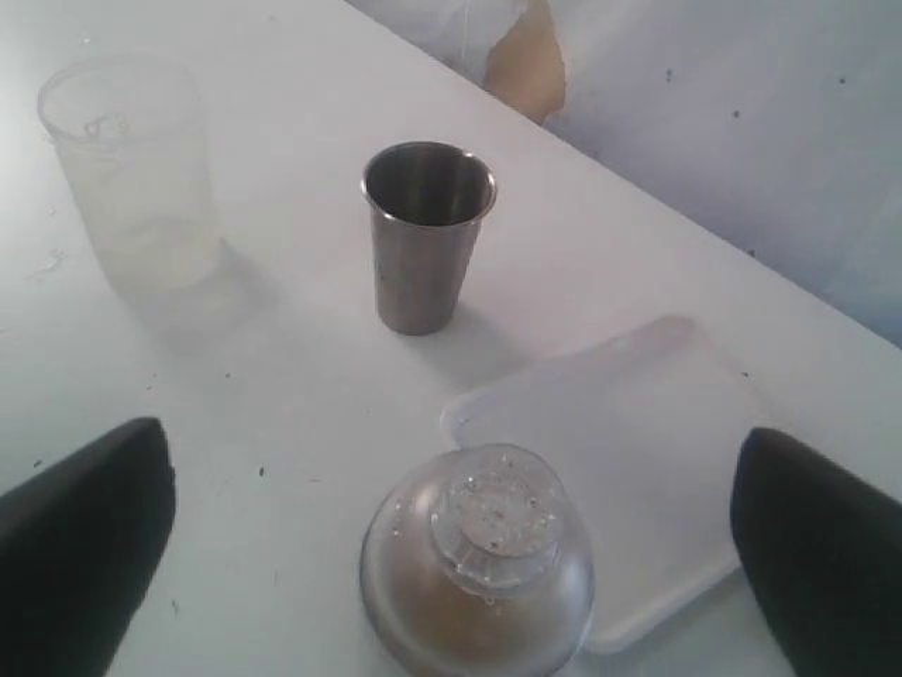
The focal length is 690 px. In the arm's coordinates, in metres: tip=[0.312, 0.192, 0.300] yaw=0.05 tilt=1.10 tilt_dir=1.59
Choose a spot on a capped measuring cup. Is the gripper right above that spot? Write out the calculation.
Capped measuring cup: at (478, 600)
Spot straight below the gripper: below the image
Gap right in the image ≈ 0.018 m
Gap up in the image ≈ 0.026 m
Image right, in the arm's axes = (cos(yaw), sin(yaw)) = (cos(0.05), sin(0.05)) = (0.999, 0.050)
Image up, in the arm's axes = (-sin(yaw), cos(yaw)) = (-0.050, 0.999)
Move = gap right × image right + gap up × image up = 0.018 × (0.999, 0.050) + 0.026 × (-0.050, 0.999) = (0.017, 0.027) m
Goal = tip + move = (0.312, 0.192) + (0.017, 0.027) = (0.329, 0.219) m
Distance to move = √(0.017² + 0.027²) = 0.032 m
Lined up (within 0.02 m)? 0.032 ≥ 0.02, so no
